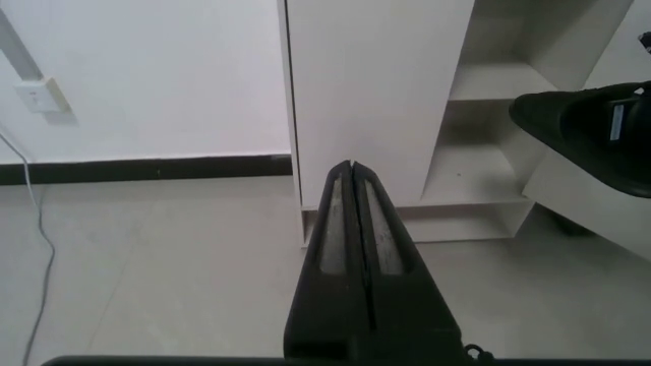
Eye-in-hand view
Based on this photo, what's the distance between the cabinet at pixel (376, 92) and the black slippers at pixel (589, 116), in cm?
=> Roughly 22.6 cm in a straight line.
Estimate, in the real 3D scene, the distance from the surface at (76, 199) to the surface at (236, 103). Use cm.
=> 42.6 cm
Tell me how far it is between the surface at (601, 151) and the surface at (607, 305). Use cm.
=> 48.8 cm or so.
What's the camera depth reading for the black slippers at pixel (589, 116), in cm?
=> The black slippers at pixel (589, 116) sits about 28.9 cm away.
In this picture, how far from the camera is the surface at (601, 151), in cm?
=> The camera is 27.9 cm from the surface at (601, 151).
Estimate the camera's range to the cabinet at pixel (376, 92). Use cm.
=> The depth is 42.9 cm.
Distance of the surface at (236, 103) from the lens, in cm?
=> I'd say 66.7 cm.
